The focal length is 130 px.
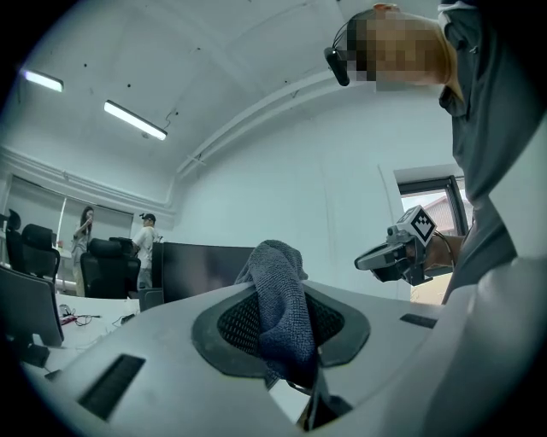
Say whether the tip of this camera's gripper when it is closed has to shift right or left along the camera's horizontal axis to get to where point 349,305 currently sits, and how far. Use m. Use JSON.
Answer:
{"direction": "right", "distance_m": 0.037}

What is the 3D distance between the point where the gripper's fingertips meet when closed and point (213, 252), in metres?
0.54

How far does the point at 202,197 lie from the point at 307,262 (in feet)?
7.46

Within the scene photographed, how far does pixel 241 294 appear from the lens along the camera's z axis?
0.266 feet

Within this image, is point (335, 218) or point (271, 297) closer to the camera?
point (271, 297)

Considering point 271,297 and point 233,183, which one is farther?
point 233,183

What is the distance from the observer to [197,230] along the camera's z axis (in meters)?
2.23

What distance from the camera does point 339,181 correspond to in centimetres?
109.3

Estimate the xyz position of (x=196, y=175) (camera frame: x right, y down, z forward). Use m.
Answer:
(-1.932, -1.035, 2.792)

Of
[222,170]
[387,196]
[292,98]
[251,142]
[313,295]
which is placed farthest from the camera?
[222,170]

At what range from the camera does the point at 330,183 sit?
3.722ft

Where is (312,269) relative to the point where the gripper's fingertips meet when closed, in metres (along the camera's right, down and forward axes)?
(0.317, 0.400, 0.947)

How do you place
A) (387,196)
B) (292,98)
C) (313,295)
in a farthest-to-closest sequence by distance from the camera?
1. (292,98)
2. (387,196)
3. (313,295)

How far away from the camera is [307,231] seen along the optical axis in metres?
1.17

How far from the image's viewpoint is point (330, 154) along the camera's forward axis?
3.892ft

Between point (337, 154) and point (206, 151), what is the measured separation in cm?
228.0

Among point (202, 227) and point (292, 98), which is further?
point (202, 227)

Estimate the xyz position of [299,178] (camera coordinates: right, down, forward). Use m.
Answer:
(0.260, -0.413, 1.326)

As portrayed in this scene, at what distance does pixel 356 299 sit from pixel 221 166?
2.59 m

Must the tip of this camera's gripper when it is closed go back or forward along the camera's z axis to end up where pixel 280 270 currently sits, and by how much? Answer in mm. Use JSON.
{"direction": "back", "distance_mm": 21}

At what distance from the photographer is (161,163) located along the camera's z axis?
2.37m

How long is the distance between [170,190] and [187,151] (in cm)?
99.8

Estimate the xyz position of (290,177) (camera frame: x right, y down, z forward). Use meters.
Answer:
(0.168, -0.452, 1.395)

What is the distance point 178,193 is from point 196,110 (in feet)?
6.72

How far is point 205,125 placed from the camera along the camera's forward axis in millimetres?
1928

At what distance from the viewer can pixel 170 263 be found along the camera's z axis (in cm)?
37.7

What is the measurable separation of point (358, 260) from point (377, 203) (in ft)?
3.08
